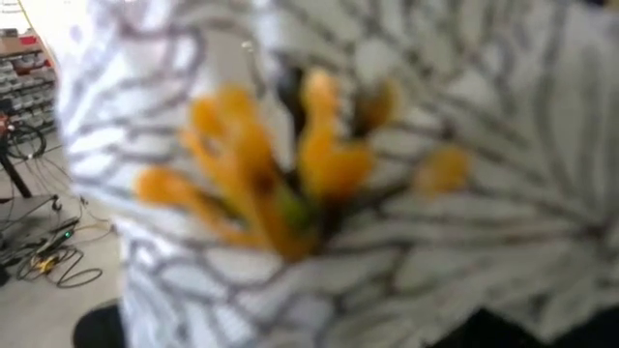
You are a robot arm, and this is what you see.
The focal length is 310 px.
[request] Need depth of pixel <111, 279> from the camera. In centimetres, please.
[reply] It's 185.2 cm away.
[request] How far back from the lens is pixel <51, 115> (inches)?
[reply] Approximately 183.8 in.
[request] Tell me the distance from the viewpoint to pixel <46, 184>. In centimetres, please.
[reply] Around 296.8 cm.
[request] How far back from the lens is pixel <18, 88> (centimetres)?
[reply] Roughly 440.3 cm.
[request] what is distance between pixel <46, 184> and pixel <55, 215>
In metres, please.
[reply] It comes to 0.631 m.
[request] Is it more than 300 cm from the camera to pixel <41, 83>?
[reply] Yes
